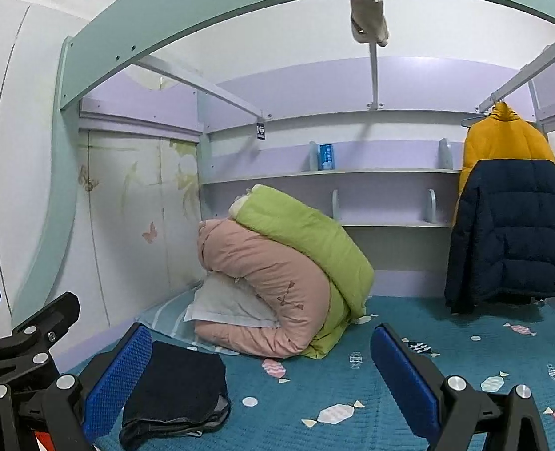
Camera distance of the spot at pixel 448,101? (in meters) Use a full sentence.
Along the camera's viewing axis, the spot at pixel 448,101 is 1.040 m out.
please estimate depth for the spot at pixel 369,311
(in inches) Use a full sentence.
The distance between the lens and the spot at pixel 369,311 is 46.5 in.
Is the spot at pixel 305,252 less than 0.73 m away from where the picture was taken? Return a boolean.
False
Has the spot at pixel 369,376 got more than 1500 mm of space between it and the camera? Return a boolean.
False
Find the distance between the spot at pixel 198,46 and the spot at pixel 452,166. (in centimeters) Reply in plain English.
Straight-line distance, the spot at pixel 198,46 to the spot at pixel 452,166: 160.2 cm.
